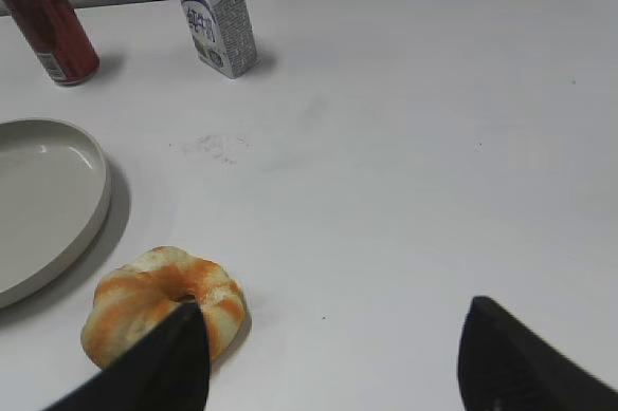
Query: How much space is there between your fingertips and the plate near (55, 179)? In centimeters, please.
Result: roughly 44.1cm
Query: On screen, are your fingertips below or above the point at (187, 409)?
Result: above
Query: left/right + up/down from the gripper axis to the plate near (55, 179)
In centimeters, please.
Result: left 24.6cm; down 7.7cm
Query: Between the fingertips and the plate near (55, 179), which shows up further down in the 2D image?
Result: the fingertips
